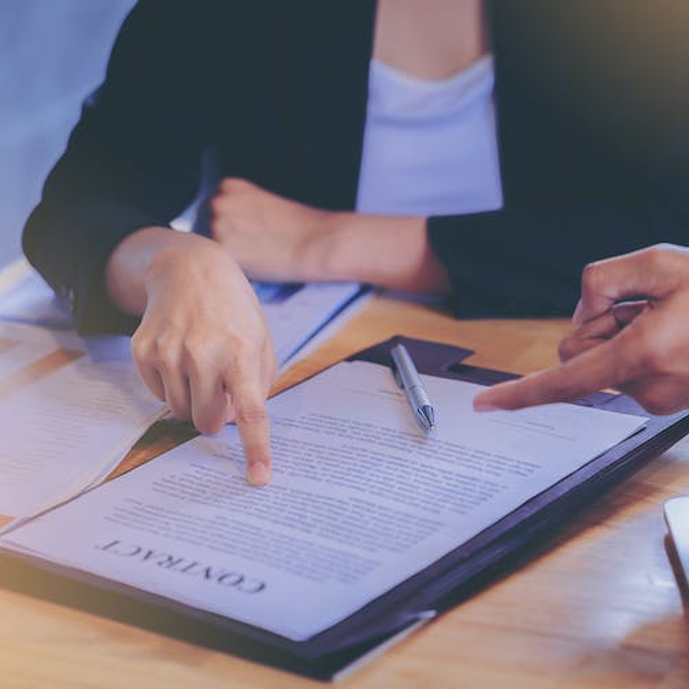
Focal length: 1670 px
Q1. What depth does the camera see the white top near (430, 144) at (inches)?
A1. 52.0

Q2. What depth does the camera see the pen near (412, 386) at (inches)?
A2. 36.6

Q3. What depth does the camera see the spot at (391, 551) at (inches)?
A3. 30.7

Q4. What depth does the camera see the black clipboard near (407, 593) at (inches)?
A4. 29.7

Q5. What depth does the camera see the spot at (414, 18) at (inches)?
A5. 51.4

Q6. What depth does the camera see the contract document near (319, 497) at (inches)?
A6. 32.4

